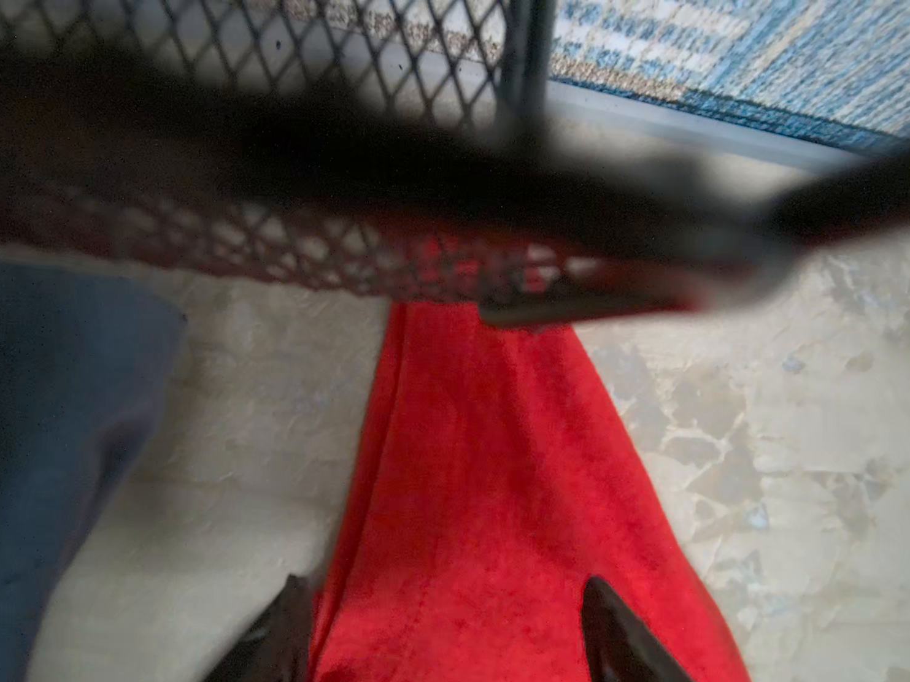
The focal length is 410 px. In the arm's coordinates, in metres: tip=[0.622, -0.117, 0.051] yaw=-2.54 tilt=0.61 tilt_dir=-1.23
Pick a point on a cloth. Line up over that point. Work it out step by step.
Cloth: pixel (502, 497)
Spot straight below the gripper: (425, 555)
Offset right in the image ≈ 0.023 m
Offset up in the image ≈ 0.014 m
Image right, in the arm's axes = (cos(yaw), sin(yaw)) = (cos(-2.54), sin(-2.54)) = (-0.824, -0.566)
Image up, in the arm's axes = (-sin(yaw), cos(yaw)) = (0.566, -0.824)
Move = offset right × image right + offset up × image up = 0.023 × (-0.824, -0.566) + 0.014 × (0.566, -0.824) = (-0.011, -0.025) m
Target = tip + move = (0.622, -0.117) + (-0.011, -0.025) = (0.611, -0.142) m
Distance to move = √((-0.011)² + (-0.025)²) = 0.027 m
Lined up before moving (within 0.02 m)? 0.027 ≥ 0.02, so no
